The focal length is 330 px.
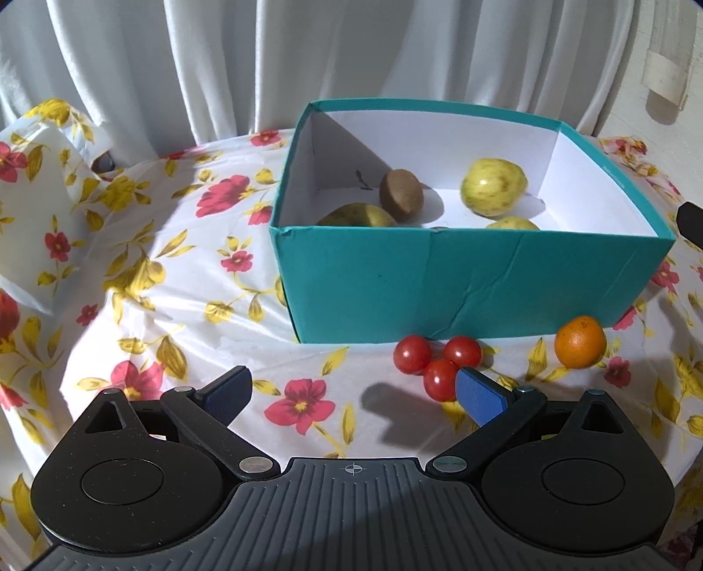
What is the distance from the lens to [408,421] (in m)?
0.195

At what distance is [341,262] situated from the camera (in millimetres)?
164

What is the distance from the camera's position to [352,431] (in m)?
0.193

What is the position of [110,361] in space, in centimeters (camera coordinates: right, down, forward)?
(-20.5, 6.1, 21.9)

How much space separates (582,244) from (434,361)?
0.386ft

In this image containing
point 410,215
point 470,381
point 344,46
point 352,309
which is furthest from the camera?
point 344,46

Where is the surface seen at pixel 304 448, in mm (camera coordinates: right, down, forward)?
(-29, 97, 184)

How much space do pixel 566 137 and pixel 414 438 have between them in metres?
0.340

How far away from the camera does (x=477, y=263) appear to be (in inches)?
6.47

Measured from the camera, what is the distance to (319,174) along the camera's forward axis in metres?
0.344

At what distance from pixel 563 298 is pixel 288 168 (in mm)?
202

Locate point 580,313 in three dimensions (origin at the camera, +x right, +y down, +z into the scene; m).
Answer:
(0.175, 0.018, 0.207)

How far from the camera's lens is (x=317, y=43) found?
35.7cm

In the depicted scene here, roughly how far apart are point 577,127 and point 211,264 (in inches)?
30.05

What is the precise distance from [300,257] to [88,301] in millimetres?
270

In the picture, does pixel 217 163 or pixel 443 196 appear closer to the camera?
pixel 443 196

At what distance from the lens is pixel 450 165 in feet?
1.101

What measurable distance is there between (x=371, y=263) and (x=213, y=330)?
0.147 meters

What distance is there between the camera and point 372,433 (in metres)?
0.191

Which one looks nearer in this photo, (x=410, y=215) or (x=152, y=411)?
(x=152, y=411)

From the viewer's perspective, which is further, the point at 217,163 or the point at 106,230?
the point at 217,163

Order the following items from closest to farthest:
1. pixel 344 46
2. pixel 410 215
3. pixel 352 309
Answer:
pixel 352 309
pixel 410 215
pixel 344 46

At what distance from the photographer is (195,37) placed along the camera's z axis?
0.292 m
